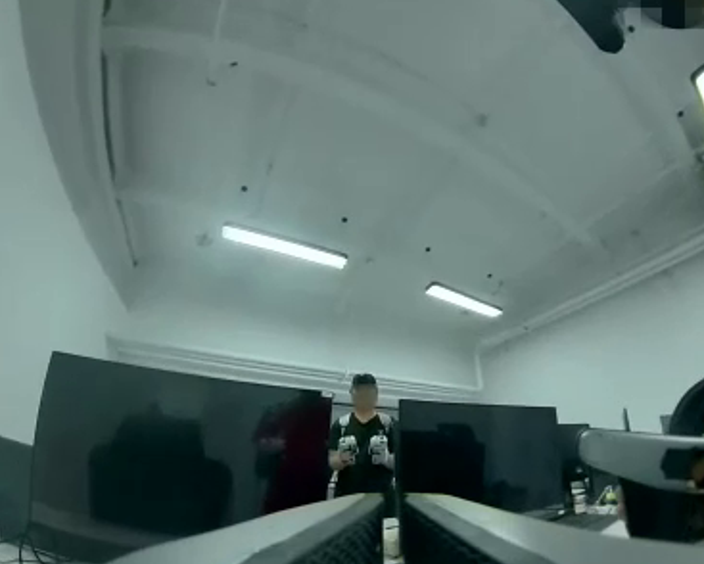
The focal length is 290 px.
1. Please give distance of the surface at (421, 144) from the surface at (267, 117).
About 1.31 m.
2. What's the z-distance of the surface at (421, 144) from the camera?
About 2.47 m.
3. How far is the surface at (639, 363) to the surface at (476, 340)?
About 2.67 m.
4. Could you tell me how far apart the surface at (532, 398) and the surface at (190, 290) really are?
About 4.89 m.
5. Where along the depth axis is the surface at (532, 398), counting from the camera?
About 3.36 m.
